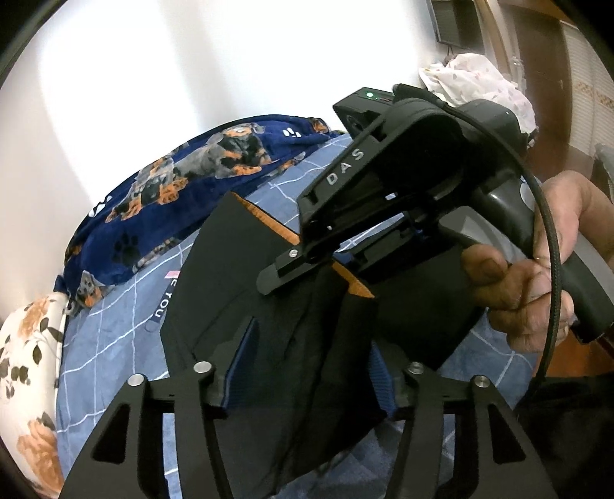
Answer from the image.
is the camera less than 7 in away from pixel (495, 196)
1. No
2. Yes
2
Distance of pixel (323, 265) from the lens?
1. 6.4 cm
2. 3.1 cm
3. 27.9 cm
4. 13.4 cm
4
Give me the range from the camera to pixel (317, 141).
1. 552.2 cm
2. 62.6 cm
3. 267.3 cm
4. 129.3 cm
2
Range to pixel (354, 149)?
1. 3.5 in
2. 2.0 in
1
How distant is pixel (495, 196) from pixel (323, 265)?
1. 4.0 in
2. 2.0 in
1
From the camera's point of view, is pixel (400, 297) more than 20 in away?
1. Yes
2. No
2
